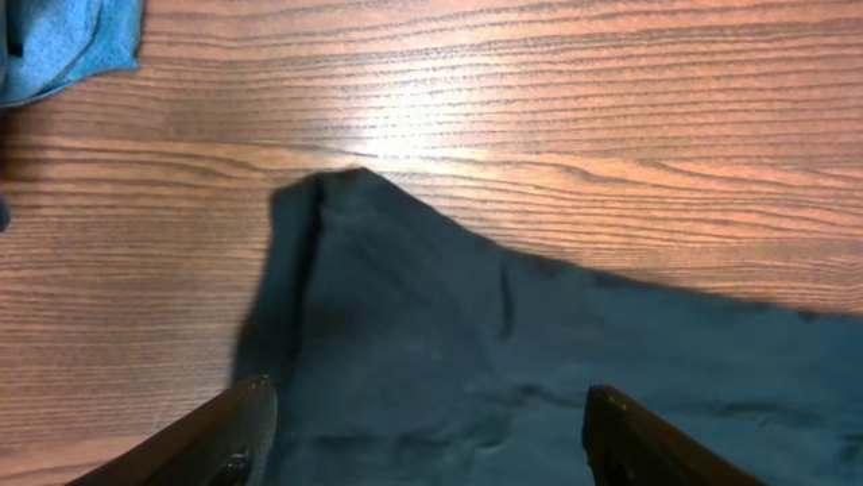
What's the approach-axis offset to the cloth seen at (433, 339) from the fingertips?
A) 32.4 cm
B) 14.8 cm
B)

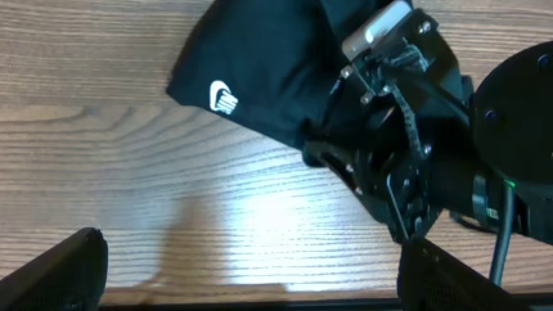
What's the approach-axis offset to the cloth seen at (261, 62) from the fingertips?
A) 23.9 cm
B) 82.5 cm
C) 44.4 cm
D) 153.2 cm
A)

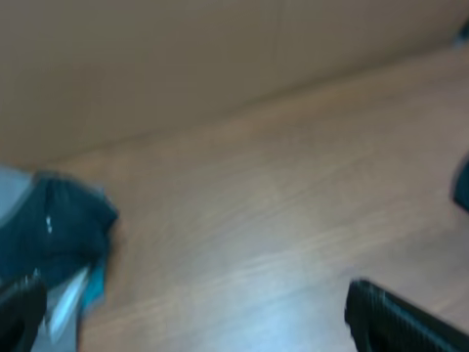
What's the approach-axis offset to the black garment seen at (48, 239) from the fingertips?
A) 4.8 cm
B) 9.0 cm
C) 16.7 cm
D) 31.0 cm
D)

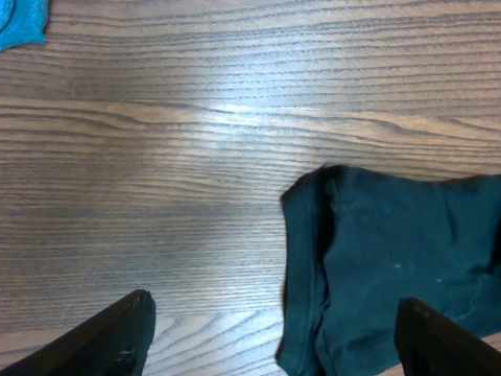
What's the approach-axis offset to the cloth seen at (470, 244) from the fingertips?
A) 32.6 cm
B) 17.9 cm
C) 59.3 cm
B)

